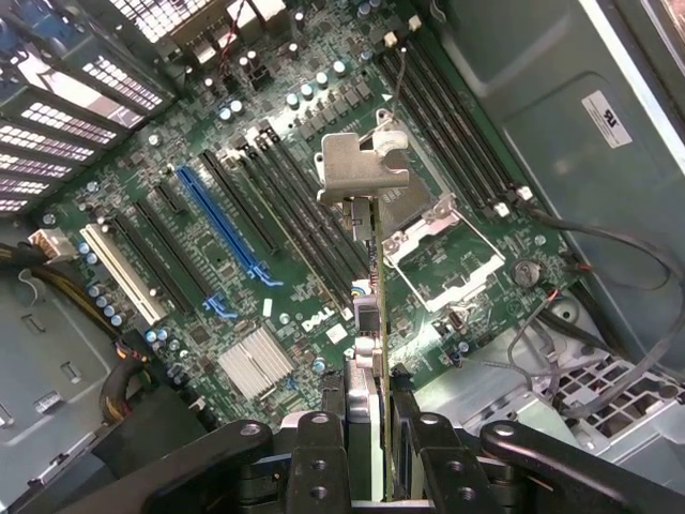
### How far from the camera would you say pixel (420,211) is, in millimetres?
315 millimetres

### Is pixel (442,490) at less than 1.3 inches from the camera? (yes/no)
no

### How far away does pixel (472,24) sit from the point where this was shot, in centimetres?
26.5 centimetres

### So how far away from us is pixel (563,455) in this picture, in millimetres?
93 millimetres

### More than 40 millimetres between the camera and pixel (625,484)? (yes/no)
yes

